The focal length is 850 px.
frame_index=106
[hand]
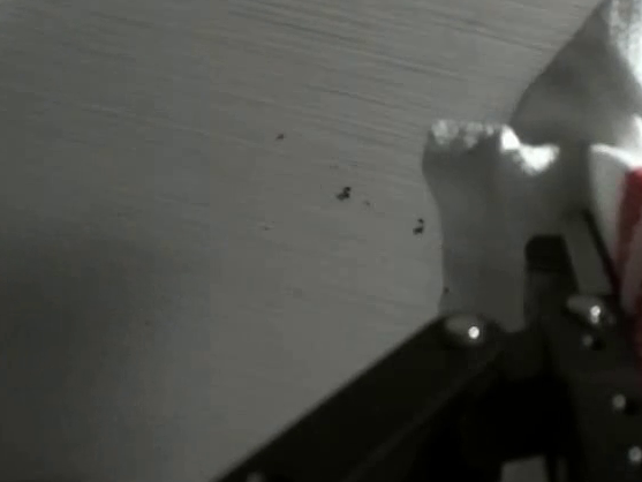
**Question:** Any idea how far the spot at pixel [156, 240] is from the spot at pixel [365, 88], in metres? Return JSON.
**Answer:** {"value_m": 0.140}

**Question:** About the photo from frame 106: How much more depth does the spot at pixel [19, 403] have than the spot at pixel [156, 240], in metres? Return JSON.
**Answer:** {"value_m": 0.084}

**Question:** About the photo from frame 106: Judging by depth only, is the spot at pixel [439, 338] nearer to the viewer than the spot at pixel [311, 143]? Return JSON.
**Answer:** {"value": true}

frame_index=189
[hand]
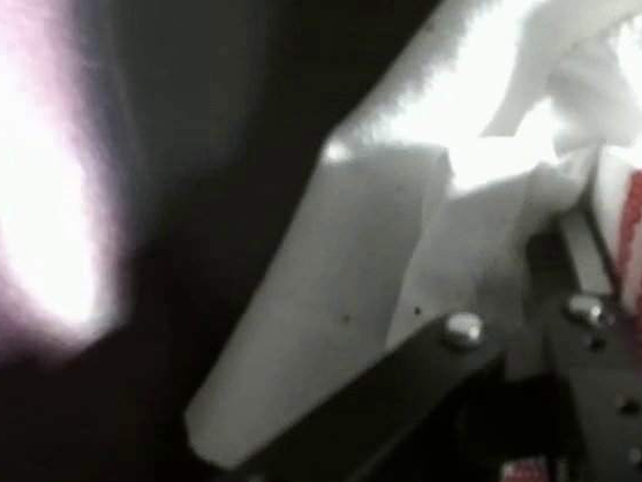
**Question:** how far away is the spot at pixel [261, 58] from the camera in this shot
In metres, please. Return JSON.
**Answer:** {"value_m": 0.185}

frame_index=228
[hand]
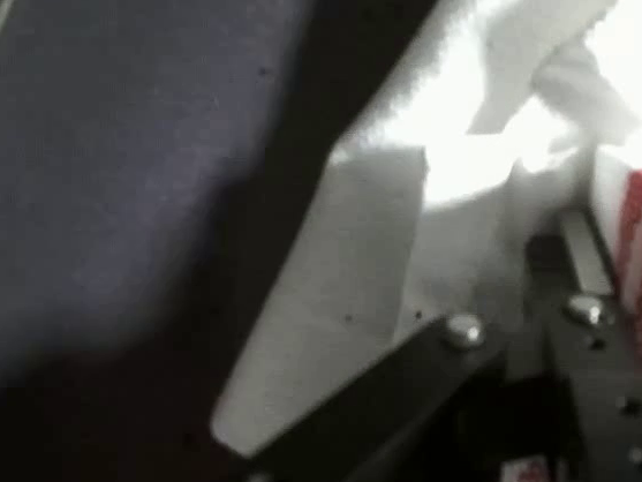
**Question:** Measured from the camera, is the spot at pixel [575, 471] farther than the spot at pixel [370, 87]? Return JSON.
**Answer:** {"value": false}

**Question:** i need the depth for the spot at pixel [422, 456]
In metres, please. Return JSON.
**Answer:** {"value_m": 0.103}

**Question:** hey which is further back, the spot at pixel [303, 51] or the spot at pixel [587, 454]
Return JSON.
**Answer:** {"value": "spot at pixel [303, 51]"}

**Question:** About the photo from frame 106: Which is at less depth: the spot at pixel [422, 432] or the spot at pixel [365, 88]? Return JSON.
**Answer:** {"value": "spot at pixel [422, 432]"}

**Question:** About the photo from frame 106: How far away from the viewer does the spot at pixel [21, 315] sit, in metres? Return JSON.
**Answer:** {"value_m": 0.491}

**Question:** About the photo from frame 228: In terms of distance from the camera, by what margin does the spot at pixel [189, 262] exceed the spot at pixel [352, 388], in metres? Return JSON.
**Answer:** {"value_m": 0.093}

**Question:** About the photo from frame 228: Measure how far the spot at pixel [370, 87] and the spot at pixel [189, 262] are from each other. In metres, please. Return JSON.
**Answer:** {"value_m": 0.058}

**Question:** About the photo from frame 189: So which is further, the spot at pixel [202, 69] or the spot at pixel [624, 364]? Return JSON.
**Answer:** {"value": "spot at pixel [202, 69]"}

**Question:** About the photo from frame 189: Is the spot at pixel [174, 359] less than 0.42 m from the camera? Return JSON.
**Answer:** {"value": true}

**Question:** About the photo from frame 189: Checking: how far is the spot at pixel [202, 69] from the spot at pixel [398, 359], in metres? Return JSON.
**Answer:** {"value_m": 0.096}

